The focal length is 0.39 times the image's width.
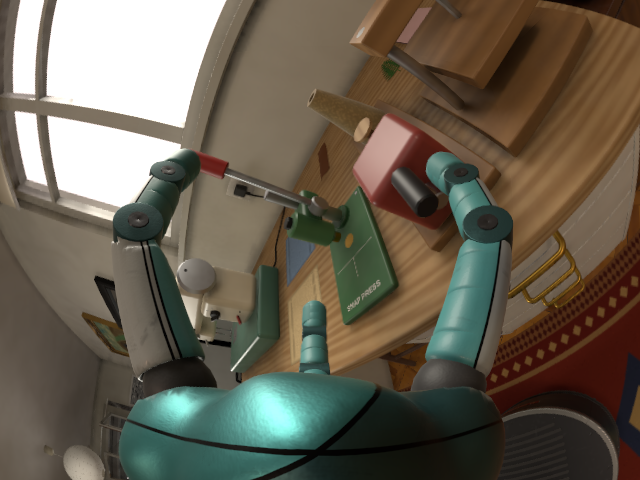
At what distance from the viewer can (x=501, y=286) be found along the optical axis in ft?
0.174

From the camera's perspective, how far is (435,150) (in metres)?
0.158

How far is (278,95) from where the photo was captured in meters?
0.564

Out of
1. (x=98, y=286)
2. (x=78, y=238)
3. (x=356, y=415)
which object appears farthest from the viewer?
(x=98, y=286)

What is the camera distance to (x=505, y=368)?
62.9 cm

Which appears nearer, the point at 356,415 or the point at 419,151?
the point at 356,415

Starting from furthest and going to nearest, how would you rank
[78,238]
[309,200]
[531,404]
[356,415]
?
[78,238]
[531,404]
[309,200]
[356,415]

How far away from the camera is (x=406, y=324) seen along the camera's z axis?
24.2cm

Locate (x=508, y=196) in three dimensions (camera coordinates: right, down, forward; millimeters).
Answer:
(161, -37, 166)

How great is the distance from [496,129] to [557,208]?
87mm

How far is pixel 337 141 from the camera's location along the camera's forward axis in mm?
545

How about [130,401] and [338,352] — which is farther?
[130,401]

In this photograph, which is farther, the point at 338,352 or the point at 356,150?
the point at 356,150

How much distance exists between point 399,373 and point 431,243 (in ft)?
3.746

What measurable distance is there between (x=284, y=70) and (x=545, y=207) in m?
0.612

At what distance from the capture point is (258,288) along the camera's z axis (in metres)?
0.632

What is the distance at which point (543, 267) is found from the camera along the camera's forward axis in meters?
0.198

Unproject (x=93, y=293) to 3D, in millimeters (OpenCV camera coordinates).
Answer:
(-1524, 360, 1140)

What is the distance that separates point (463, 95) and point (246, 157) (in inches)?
24.40

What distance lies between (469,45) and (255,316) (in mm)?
647

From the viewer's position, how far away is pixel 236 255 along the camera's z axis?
3.304ft

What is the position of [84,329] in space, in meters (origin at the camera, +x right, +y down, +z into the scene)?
(-2.453, 0.932, 1.614)

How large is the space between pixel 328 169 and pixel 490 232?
50.9 cm
